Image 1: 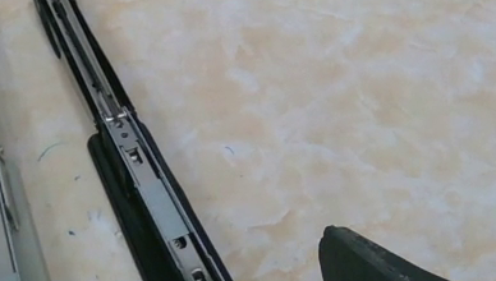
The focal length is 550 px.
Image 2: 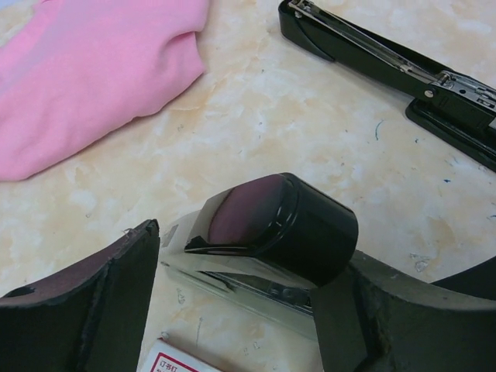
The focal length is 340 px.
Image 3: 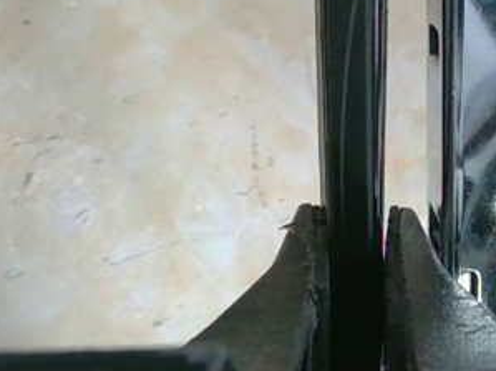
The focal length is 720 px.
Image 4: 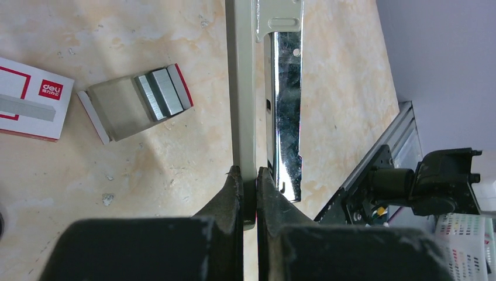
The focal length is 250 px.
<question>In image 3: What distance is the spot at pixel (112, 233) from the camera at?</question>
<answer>Somewhere near 24.4 centimetres.</answer>
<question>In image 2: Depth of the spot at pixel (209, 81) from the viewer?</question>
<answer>That's 29.3 centimetres.</answer>
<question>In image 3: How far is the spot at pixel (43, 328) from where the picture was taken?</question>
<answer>Its depth is about 23.0 centimetres.</answer>
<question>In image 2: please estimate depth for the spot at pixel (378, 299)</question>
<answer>7.5 centimetres, roughly.</answer>
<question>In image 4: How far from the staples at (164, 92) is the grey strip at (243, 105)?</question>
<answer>Roughly 11.5 centimetres.</answer>
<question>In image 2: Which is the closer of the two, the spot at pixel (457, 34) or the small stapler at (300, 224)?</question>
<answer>Going with the small stapler at (300, 224).</answer>
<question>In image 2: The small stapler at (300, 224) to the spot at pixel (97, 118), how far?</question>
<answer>approx 22.3 centimetres</answer>
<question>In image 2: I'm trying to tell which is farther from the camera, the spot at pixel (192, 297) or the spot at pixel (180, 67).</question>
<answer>I'd go with the spot at pixel (180, 67).</answer>
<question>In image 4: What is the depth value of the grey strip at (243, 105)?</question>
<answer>Somewhere near 10.8 centimetres.</answer>
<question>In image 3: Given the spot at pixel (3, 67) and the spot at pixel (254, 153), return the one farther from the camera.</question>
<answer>Farther: the spot at pixel (254, 153)</answer>
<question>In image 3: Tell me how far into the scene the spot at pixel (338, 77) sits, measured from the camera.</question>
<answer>Its depth is about 10.3 centimetres.</answer>
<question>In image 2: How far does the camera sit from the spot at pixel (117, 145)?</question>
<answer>Looks like 27.5 centimetres.</answer>
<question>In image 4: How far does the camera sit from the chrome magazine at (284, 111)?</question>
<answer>Somewhere near 12.4 centimetres.</answer>
